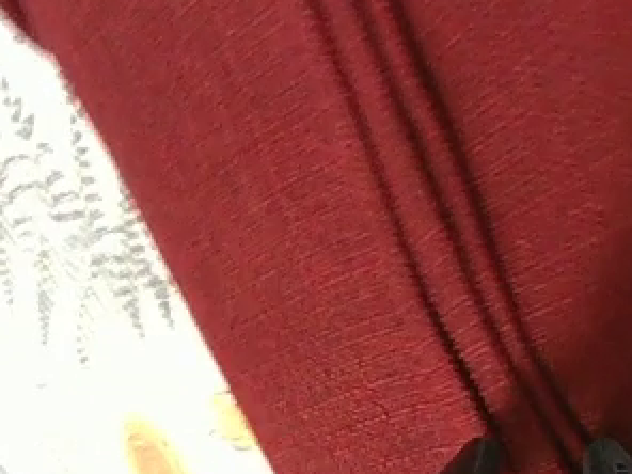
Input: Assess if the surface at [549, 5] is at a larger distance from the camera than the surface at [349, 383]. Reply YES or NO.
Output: NO
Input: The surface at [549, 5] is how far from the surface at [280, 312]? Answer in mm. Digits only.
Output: 82
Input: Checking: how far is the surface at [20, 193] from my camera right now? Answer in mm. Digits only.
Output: 280
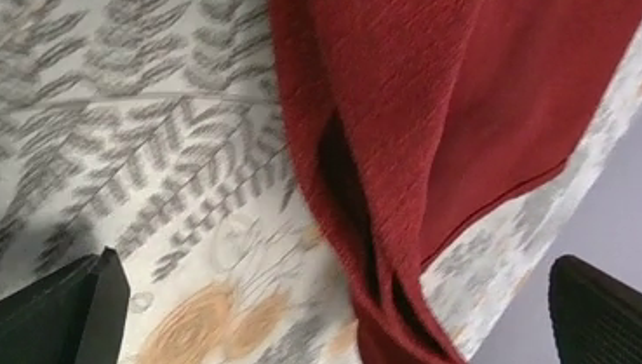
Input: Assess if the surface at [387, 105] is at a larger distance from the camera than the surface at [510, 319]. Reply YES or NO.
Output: NO
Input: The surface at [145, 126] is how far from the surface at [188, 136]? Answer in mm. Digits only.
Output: 15
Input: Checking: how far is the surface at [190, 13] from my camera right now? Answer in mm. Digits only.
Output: 132
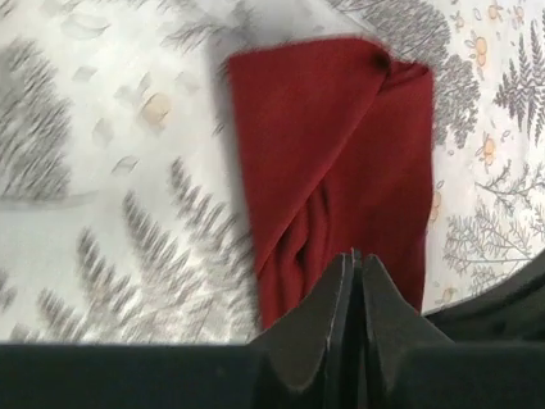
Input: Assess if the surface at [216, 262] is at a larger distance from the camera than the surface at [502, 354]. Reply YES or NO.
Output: YES
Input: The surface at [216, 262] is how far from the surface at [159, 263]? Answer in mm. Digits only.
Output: 22
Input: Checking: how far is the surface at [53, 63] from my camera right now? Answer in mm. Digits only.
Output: 170
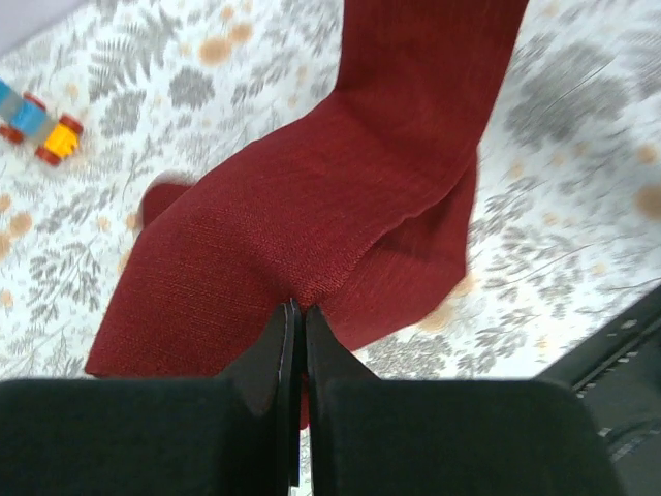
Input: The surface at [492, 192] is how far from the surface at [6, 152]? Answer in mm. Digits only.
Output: 586
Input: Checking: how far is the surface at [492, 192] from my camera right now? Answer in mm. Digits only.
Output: 489
